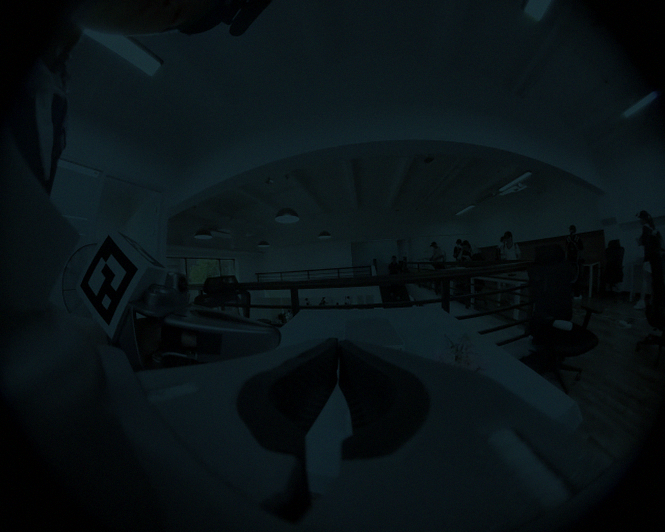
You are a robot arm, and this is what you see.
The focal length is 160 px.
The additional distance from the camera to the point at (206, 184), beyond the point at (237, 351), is 1.5 m.
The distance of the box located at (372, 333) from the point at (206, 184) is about 2.5 m.
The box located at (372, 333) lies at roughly 0.6 m from the camera.
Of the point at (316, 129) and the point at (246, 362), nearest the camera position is the point at (246, 362).
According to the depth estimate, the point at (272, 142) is 1.5 m from the camera.
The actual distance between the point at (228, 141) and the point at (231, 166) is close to 0.5 m.
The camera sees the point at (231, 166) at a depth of 1.6 m.
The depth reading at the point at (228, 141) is 1.6 m.
